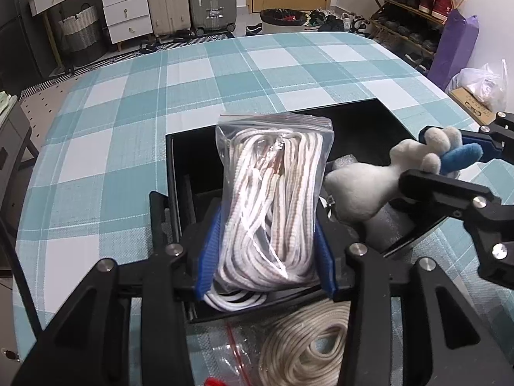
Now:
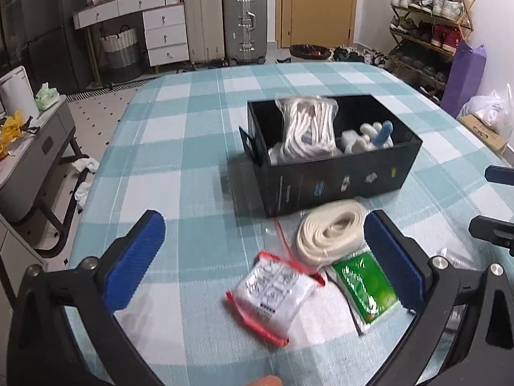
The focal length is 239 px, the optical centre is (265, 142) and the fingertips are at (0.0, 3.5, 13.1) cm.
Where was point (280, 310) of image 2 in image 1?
out of view
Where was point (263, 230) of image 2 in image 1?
[212, 345]
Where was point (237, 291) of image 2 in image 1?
out of view
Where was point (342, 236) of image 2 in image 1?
[328, 367]
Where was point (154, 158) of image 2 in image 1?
[70, 210]
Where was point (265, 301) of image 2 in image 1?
out of view
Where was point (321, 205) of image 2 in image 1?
[295, 309]
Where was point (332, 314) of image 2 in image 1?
out of view
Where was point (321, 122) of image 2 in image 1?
[294, 193]
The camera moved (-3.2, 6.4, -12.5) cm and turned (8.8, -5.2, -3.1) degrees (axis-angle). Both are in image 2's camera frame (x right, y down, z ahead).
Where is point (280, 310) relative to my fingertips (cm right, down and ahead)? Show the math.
Match in image 1: out of view, so can't triangulate
Depth ≈ 13.7 cm
Right of the camera ≈ 1.1 cm
Down from the camera ≈ 11.8 cm
From the fingertips = (right, down, depth) - fingertips = (1.1, 11.8, 13.7) - (0.0, 3.5, 13.1) = (1.1, 8.3, 0.6) cm
Is that point where the fingertips would close? no
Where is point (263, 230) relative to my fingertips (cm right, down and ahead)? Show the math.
Match in image 1: (212, 345)
Lens distortion: too large to triangulate
Depth ≈ 22.2 cm
Right of the camera ≈ -0.1 cm
Down from the camera ≈ 8.6 cm
From the fingertips = (right, down, depth) - fingertips = (-0.1, 8.6, 22.2) - (0.0, 3.5, 13.1) = (-0.1, 5.1, 9.1) cm
Is that point where the fingertips would close? no
